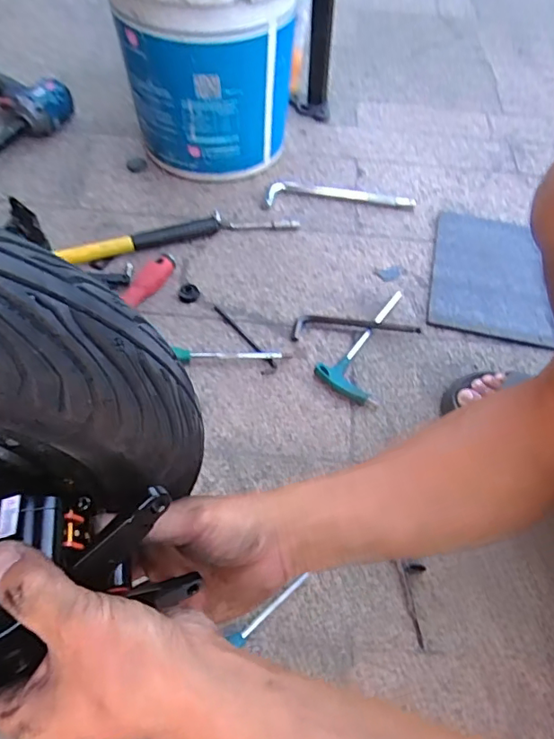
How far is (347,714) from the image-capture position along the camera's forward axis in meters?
0.229

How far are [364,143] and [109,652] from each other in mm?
956

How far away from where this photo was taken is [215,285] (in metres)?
0.774

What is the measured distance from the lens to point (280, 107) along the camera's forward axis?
2.856 feet

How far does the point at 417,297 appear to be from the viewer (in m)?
0.772

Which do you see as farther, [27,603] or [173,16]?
[173,16]

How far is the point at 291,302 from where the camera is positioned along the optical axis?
2.503 ft

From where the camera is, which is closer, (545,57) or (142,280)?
(142,280)

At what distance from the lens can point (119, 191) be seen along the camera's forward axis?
2.875 ft

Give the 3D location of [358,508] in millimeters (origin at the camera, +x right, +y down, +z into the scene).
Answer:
(53, 90, 335)

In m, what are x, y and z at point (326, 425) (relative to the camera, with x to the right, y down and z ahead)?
(0.062, 0.070, 0.654)

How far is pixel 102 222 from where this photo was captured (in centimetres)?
84.4

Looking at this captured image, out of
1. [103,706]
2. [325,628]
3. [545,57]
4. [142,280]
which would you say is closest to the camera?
[103,706]

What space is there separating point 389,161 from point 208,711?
0.919m

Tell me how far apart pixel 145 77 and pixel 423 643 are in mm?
811

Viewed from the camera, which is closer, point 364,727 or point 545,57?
point 364,727

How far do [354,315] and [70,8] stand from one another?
0.935m

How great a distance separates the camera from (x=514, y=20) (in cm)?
121.4

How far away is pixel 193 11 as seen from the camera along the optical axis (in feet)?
2.212

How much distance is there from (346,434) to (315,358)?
0.380 ft

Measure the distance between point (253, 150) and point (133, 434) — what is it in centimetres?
70.9

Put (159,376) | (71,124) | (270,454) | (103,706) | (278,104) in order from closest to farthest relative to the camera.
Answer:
(103,706) → (159,376) → (270,454) → (278,104) → (71,124)

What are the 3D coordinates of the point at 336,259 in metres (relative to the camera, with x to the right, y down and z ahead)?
(0.092, -0.168, 0.811)
